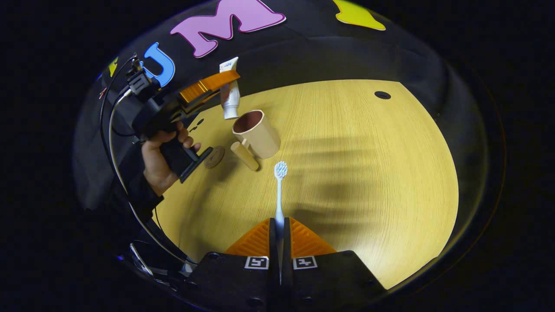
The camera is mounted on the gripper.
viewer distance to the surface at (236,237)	24 centimetres
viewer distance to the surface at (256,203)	27 centimetres
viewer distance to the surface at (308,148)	30 centimetres
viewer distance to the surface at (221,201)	31 centimetres
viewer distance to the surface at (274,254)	7 centimetres
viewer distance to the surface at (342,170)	24 centimetres
